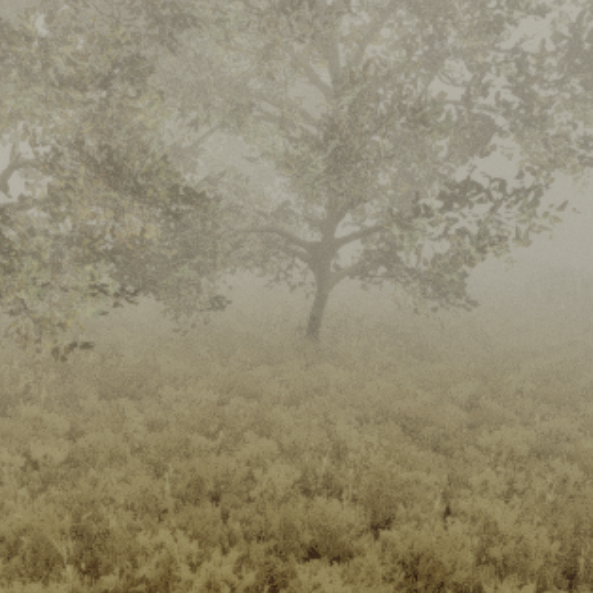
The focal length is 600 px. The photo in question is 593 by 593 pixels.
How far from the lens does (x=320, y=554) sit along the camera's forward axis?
5877mm

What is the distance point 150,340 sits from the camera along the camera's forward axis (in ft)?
45.8

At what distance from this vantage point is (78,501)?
6.07 metres

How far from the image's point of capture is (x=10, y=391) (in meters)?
8.48

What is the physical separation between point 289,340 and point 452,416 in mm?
5445

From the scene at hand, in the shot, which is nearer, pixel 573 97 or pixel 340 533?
pixel 340 533

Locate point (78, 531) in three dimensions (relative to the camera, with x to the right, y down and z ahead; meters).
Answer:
(-2.18, 2.36, 5.57)

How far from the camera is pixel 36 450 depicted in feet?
21.9

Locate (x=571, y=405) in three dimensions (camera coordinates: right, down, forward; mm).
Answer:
(5216, 2195, 12137)

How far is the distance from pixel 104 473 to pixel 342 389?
607cm

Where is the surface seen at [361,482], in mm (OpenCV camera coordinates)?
(755, 2254, 7098)

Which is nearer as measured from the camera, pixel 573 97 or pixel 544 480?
pixel 544 480

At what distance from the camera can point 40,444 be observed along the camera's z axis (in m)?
6.64

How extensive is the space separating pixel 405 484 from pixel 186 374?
5.57 metres

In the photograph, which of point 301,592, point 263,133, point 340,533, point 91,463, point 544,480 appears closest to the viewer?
point 301,592

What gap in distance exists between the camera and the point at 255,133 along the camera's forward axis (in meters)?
11.9

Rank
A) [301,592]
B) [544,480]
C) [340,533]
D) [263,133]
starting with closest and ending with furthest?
[301,592]
[340,533]
[544,480]
[263,133]

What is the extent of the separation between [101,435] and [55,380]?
12.6 feet

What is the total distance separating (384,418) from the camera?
32.7 feet

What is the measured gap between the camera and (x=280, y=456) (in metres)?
7.80

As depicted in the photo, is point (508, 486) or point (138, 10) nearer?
point (508, 486)

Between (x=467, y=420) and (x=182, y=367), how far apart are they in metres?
4.97

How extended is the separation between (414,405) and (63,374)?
629cm
